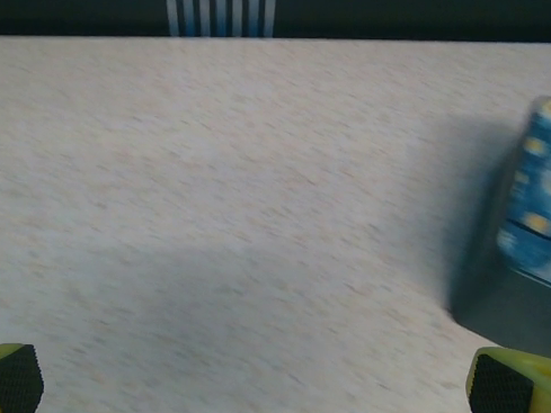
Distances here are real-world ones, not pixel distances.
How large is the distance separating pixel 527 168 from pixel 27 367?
0.972 ft

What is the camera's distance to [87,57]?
17.99 inches

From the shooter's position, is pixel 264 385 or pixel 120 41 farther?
pixel 120 41

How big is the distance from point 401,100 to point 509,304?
0.25m

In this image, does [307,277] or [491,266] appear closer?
[491,266]

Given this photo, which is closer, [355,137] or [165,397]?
[165,397]

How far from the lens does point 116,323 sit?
10.88 inches

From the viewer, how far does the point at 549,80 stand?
489 mm

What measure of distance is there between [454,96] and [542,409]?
43.5 cm

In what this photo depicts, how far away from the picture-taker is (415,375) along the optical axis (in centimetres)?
27.4

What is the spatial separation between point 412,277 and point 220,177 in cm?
16.8

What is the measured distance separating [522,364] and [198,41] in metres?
0.48

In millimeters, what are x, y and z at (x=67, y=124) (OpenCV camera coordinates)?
(-192, -76, 390)

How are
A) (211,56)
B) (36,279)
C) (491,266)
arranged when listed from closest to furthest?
(491,266) → (36,279) → (211,56)

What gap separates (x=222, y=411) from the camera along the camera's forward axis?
250mm

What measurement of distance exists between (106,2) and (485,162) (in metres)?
0.42

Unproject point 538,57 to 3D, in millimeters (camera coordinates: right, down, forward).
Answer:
(298, -169, 517)

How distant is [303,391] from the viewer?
0.858 feet

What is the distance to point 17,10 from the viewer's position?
47.3 cm

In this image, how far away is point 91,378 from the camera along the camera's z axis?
25.3 centimetres

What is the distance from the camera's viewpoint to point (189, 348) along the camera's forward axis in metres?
0.27

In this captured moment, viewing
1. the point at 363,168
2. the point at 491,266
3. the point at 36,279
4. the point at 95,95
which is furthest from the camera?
the point at 95,95

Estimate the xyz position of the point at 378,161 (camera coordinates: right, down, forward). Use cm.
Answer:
(8.9, -3.9, 39.0)
